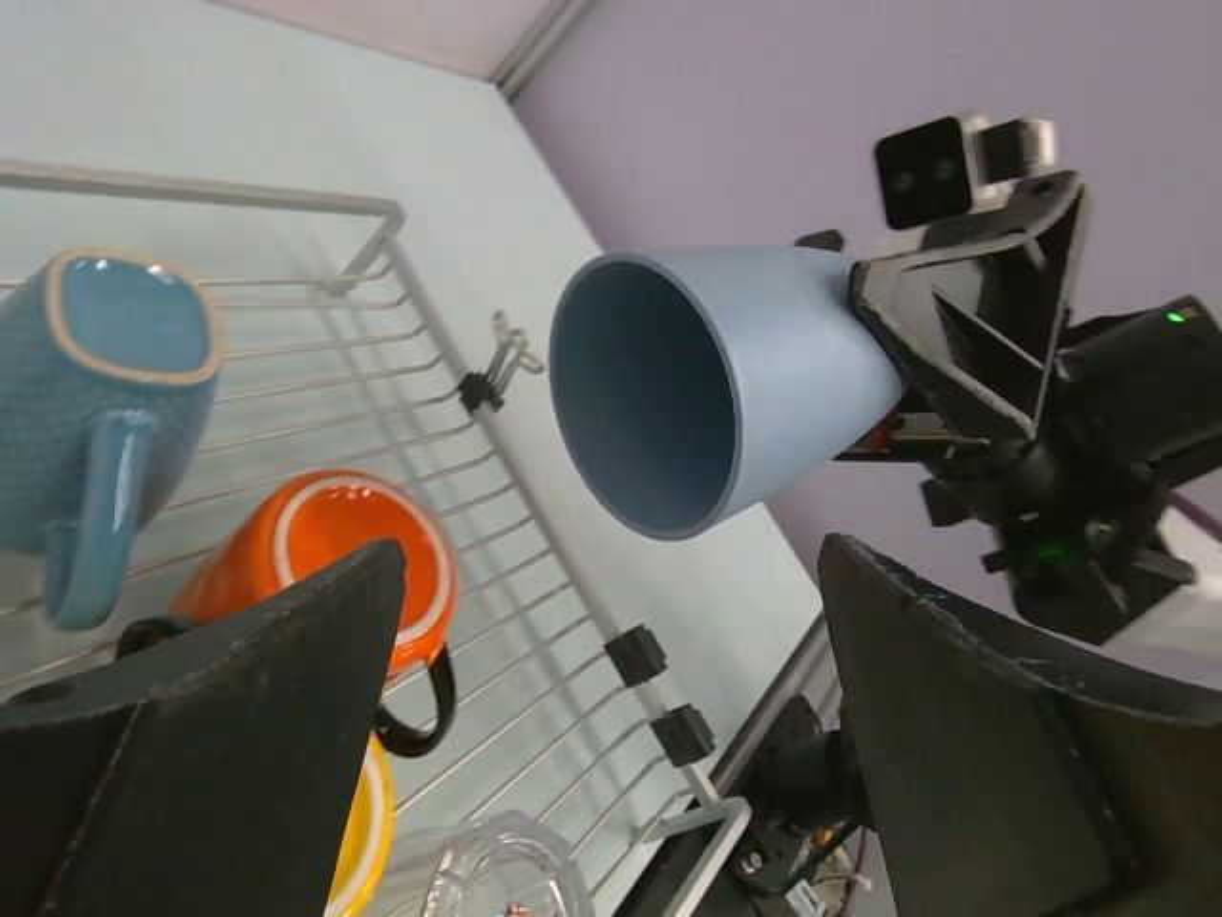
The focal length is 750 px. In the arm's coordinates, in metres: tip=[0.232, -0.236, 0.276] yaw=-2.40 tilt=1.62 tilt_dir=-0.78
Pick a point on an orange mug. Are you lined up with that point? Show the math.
Orange mug: at (325, 514)
Spot straight below the gripper: (157, 846)
Gap right in the image ≈ -0.015 m, ignoring height (the point only appears right of the landing spot because of the viewpoint)
Gap up in the image ≈ 0.086 m
Image right, in the arm's axes = (cos(yaw), sin(yaw)) = (cos(-2.40), sin(-2.40)) = (-0.737, -0.675)
Image up, in the arm's axes = (-sin(yaw), cos(yaw)) = (0.675, -0.737)
Move = gap right · image right + gap up · image up = -0.015 · (-0.737, -0.675) + 0.086 · (0.675, -0.737) = (0.069, -0.053) m
New position = tip + move = (0.232, -0.236) + (0.069, -0.053) = (0.301, -0.289) m
Length of the move = √(0.069² + (-0.053)²) = 0.087 m
Lined up (within 0.02 m)? 0.087 ≥ 0.02, so no
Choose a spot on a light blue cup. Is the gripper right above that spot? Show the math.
Light blue cup: at (107, 335)
Spot straight below the gripper: (157, 846)
Gap right in the image ≈ -0.103 m
Gap up in the image ≈ 0.095 m
Image right, in the arm's axes = (cos(yaw), sin(yaw)) = (cos(-2.40), sin(-2.40)) = (-0.737, -0.675)
Image up, in the arm's axes = (-sin(yaw), cos(yaw)) = (0.675, -0.737)
Move = gap right · image right + gap up · image up = -0.103 · (-0.737, -0.675) + 0.095 · (0.675, -0.737) = (0.140, 0.000) m
New position = tip + move = (0.232, -0.236) + (0.140, 0.000) = (0.372, -0.236) m
Length of the move = √(0.140² + 0.000²) = 0.140 m
Lined up (within 0.02 m)? 0.140 ≥ 0.02, so no
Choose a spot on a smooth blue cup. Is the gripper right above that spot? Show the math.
Smooth blue cup: at (711, 392)
Spot straight below the gripper: (157, 846)
Gap right in the image ≈ 0.046 m
Gap up in the image ≈ 0.088 m
Image right, in the arm's axes = (cos(yaw), sin(yaw)) = (cos(-2.40), sin(-2.40)) = (-0.737, -0.675)
Image up, in the arm's axes = (-sin(yaw), cos(yaw)) = (0.675, -0.737)
Move = gap right · image right + gap up · image up = 0.046 · (-0.737, -0.675) + 0.088 · (0.675, -0.737) = (0.025, -0.096) m
New position = tip + move = (0.232, -0.236) + (0.025, -0.096) = (0.257, -0.332) m
Length of the move = √(0.025² + (-0.096)²) = 0.099 m
Lined up (within 0.02 m)? 0.099 ≥ 0.02, so no
